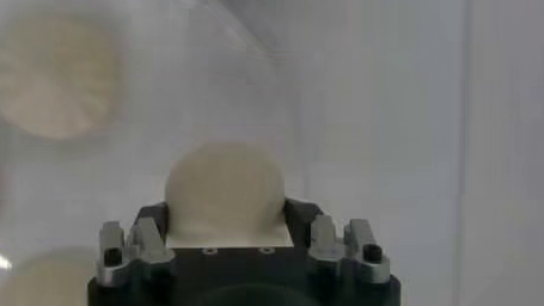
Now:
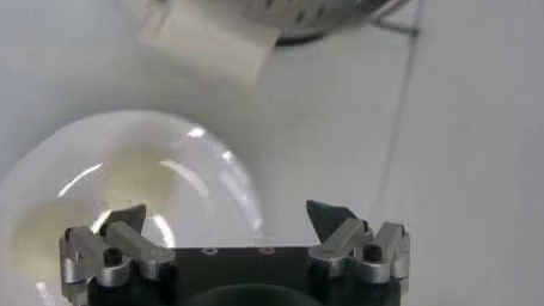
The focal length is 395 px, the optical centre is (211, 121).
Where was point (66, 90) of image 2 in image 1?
out of view
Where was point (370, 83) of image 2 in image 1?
out of view
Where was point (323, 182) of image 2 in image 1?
[373, 38]
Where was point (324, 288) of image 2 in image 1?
on the gripper
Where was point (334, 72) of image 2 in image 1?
out of view
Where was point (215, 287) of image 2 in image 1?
on the gripper
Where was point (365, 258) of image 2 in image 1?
on the gripper
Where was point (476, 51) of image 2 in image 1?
out of view
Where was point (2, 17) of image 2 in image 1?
out of view
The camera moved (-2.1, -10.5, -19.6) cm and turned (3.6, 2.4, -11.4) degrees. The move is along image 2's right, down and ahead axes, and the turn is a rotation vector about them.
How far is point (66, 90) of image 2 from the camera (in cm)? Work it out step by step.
Match in image 1: out of view, so can't triangulate
Depth by eye: about 43.1 cm
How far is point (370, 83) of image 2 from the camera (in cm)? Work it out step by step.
Match in image 1: out of view, so can't triangulate
Depth by eye: about 55.5 cm
